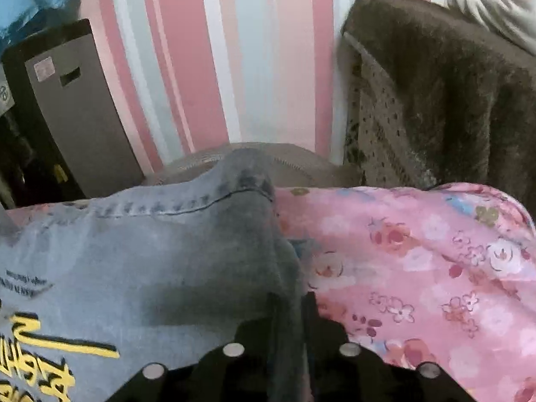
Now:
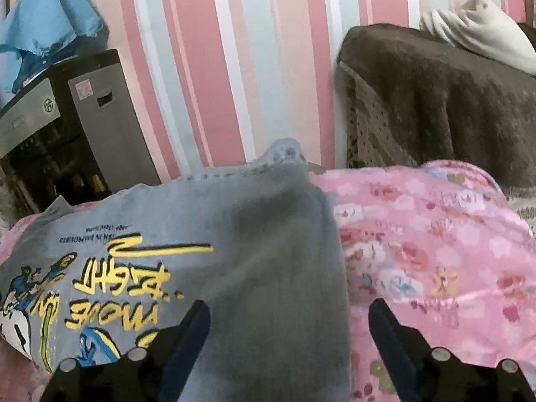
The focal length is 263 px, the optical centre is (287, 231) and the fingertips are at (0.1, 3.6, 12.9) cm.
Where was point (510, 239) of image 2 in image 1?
out of view
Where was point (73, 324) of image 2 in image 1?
out of view
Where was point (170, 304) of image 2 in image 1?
out of view
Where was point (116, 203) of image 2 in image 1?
[31, 242]
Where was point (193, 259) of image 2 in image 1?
[96, 365]
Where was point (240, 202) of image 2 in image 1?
[159, 273]
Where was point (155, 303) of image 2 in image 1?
out of view
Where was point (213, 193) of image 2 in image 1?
[128, 250]
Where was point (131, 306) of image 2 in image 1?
out of view
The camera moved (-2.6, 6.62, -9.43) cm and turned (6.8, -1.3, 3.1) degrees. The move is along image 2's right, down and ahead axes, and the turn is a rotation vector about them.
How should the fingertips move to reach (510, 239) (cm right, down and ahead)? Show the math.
In image 1: out of view, so can't triangulate
Depth ≈ 20.1 cm
Right of the camera ≈ 23.3 cm
Down from the camera ≈ 0.8 cm
From the fingertips = (right, down, depth) − fingertips = (23.3, 0.8, 20.1) − (0.1, 3.6, 12.9) = (23.2, -2.8, 7.2) cm
Between the fingers? no
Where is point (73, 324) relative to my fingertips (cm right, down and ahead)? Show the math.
In image 1: out of view, so can't triangulate
Depth ≈ 14.0 cm
Right of the camera ≈ -16.2 cm
Down from the camera ≈ 7.0 cm
From the fingertips = (right, down, depth) − fingertips = (-16.2, 7.0, 14.0) − (0.1, 3.6, 12.9) = (-16.3, 3.4, 1.1) cm
Between the fingers? no
